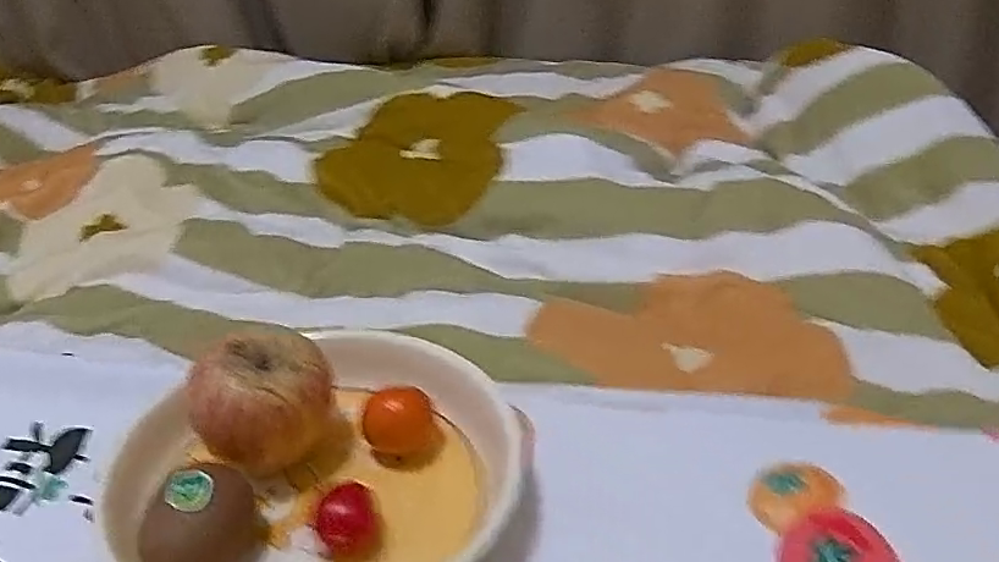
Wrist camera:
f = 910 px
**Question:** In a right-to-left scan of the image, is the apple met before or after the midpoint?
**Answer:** After

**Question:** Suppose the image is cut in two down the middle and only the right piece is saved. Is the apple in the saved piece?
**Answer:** No

